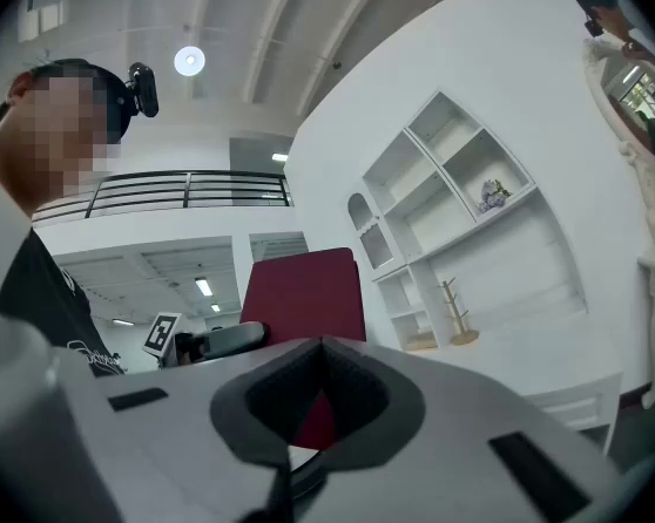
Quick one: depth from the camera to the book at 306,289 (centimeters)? 21.9
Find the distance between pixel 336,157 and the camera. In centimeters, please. 163.4
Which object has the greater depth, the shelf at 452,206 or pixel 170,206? pixel 170,206
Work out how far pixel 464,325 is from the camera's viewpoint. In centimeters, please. 87.1
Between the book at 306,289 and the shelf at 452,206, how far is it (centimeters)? 102.8
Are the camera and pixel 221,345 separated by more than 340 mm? No
